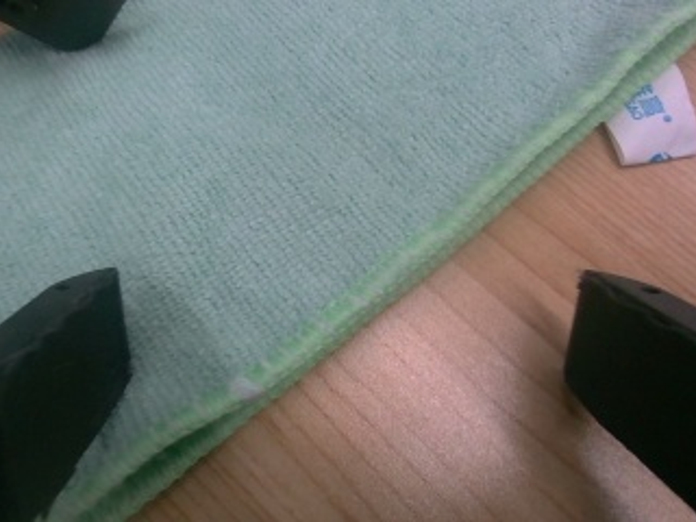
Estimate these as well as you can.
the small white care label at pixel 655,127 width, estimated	21 millimetres
